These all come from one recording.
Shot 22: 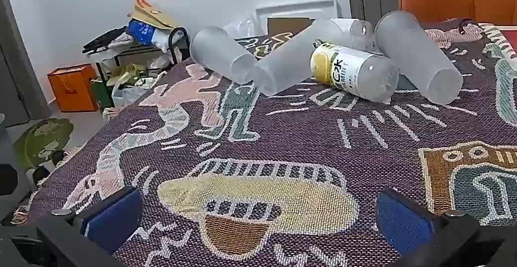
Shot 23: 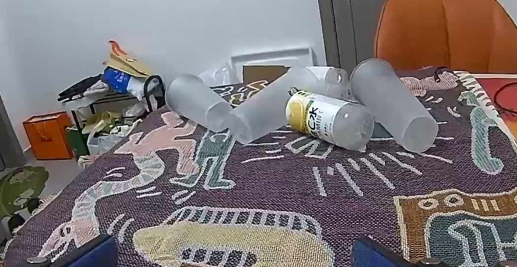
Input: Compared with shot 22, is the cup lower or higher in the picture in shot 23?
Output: lower
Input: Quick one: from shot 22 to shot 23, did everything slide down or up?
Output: down
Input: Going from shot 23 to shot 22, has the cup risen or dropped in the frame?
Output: risen
